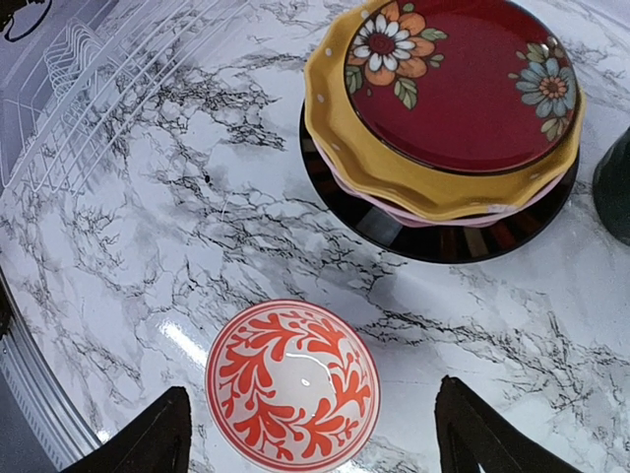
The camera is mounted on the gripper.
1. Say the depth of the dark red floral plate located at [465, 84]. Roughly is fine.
8 inches
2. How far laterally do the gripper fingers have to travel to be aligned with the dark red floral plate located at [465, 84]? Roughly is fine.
right 4 inches
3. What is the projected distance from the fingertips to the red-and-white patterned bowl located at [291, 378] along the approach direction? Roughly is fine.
4 inches
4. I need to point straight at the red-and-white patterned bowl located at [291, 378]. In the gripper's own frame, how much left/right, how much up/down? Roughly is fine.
left 1 inch, down 4 inches
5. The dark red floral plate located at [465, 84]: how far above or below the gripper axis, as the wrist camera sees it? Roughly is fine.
up 4 inches
